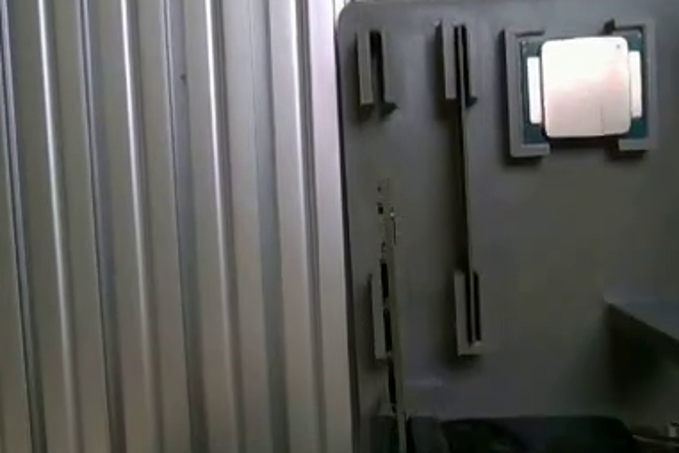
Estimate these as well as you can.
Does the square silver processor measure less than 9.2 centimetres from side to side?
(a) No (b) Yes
b

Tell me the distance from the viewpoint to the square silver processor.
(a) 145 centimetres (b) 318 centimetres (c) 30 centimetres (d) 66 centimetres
c

